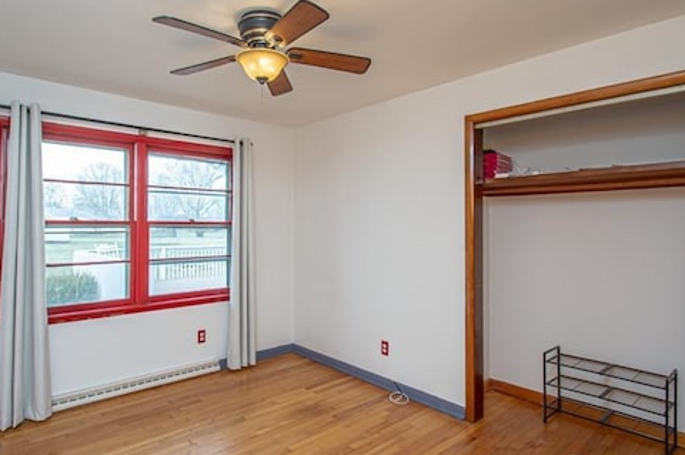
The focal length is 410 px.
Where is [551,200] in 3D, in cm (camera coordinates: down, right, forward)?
(-22, 166, 341)

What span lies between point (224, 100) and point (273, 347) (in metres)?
2.63

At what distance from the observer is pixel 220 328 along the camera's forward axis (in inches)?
159

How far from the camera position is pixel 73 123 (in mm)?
3127

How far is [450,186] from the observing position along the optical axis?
3238mm

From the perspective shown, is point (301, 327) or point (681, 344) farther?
point (301, 327)

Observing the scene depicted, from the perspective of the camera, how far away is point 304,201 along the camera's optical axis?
15.0ft

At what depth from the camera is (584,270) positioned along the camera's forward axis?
10.7ft

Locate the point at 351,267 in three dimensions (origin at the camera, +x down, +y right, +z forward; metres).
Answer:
(0.39, 0.08, 4.05)

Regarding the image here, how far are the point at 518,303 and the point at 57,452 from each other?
358cm

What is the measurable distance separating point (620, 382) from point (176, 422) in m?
3.23

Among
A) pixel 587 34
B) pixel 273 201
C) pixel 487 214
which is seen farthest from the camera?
pixel 273 201

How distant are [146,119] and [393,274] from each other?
2.59 meters

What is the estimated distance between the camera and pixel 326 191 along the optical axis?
4318 mm

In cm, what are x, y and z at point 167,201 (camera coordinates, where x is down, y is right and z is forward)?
(-24, -165, 377)

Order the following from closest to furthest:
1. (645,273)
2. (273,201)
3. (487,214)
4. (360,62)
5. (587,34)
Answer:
(360,62) < (587,34) < (645,273) < (487,214) < (273,201)

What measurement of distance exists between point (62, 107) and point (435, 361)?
358 centimetres

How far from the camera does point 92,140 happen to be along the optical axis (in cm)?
328

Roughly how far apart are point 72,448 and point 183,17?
2744 mm

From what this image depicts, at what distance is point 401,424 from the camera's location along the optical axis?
303cm

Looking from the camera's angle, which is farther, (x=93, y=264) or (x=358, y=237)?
(x=358, y=237)

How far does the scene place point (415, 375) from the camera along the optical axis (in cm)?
347

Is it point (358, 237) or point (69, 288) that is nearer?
point (69, 288)
